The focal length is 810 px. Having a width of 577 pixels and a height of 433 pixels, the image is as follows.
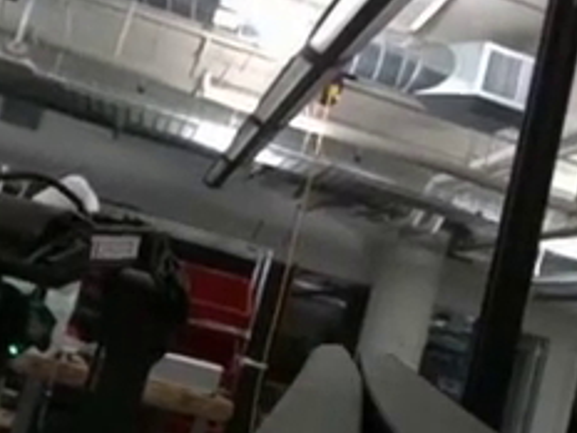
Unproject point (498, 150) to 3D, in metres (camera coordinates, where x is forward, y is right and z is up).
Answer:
(4.764, 1.236, 0.385)

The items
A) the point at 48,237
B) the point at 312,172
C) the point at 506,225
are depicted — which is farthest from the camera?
the point at 312,172

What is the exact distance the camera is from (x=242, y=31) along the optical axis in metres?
3.859

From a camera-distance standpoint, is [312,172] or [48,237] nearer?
[48,237]

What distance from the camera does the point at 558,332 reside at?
502.1 cm

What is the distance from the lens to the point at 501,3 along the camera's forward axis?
12.178 feet

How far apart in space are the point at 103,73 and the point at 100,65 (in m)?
0.056

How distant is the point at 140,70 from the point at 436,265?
224.9cm

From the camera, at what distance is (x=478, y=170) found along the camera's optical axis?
185.94 inches

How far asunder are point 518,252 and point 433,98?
10.080 feet

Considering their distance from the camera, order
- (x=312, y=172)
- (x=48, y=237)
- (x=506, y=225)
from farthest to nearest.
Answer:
(x=312, y=172) → (x=506, y=225) → (x=48, y=237)

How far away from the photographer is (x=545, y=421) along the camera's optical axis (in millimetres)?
4860

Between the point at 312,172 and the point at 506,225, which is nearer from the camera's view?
the point at 506,225

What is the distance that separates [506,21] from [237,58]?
4.899 feet

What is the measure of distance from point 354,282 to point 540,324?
119.4cm

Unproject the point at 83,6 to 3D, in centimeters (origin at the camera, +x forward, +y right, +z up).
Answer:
(450.6, -113.8, 116.2)

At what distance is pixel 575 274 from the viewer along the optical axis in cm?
509.9

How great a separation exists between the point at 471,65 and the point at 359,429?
12.350 feet

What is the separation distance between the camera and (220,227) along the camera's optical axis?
16.495 ft

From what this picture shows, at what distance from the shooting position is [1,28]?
4398 mm

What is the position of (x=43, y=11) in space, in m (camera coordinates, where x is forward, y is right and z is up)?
(4.476, -1.351, 1.128)

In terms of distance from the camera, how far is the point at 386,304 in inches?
202.46
